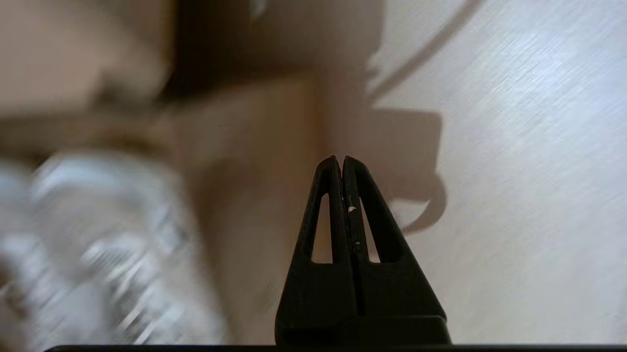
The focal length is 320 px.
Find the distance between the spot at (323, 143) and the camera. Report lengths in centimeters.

19.0 centimeters

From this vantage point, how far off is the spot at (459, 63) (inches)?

6.1 inches

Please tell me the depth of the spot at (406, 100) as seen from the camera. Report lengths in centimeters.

17.0 centimeters

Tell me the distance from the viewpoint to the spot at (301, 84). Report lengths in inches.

7.2 inches

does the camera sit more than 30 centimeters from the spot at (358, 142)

no

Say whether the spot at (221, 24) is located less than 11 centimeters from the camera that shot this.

no

